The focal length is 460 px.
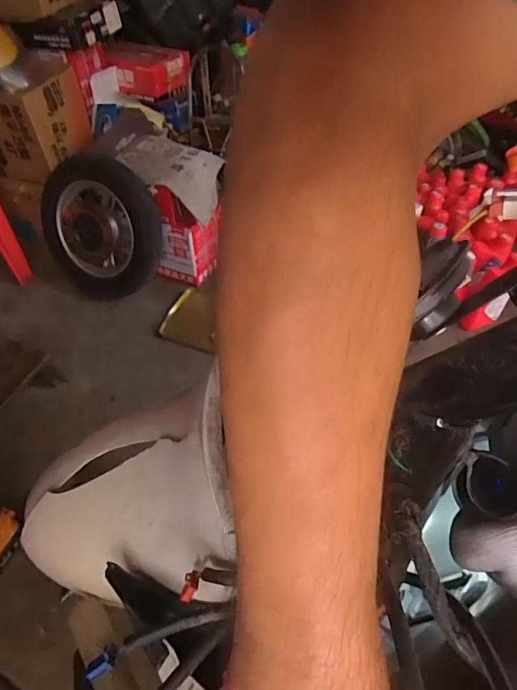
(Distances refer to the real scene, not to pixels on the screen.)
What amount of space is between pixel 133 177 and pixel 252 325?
1.313 m

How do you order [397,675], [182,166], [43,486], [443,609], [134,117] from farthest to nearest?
[134,117]
[182,166]
[43,486]
[443,609]
[397,675]

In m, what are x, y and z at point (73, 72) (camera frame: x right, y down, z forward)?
(-0.600, -0.881, 1.471)

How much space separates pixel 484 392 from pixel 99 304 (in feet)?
4.468

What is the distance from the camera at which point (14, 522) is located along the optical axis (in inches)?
35.13

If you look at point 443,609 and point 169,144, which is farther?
point 169,144

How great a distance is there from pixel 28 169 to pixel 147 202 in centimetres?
46.7

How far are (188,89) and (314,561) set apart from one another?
78.68 inches

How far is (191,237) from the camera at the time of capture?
1385 mm

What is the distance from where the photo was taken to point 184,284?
1.484 meters

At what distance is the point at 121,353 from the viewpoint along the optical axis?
1280 millimetres

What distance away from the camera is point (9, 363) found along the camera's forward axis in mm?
1094

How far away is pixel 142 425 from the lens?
472 millimetres

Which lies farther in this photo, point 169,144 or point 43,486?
point 169,144

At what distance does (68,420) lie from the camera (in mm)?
1163

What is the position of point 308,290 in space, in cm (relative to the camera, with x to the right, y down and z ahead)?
(1.5, -1.6, 13.6)

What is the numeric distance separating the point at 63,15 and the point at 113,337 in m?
1.058

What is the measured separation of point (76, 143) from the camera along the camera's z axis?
61.18 inches

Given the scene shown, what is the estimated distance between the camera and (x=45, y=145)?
142.8cm

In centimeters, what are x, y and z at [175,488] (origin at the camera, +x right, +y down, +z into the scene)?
(-7.1, 12.1, 38.6)

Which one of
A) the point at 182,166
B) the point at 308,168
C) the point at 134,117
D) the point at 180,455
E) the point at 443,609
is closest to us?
the point at 308,168

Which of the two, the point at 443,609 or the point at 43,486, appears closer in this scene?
the point at 443,609

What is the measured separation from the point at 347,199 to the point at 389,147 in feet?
0.067
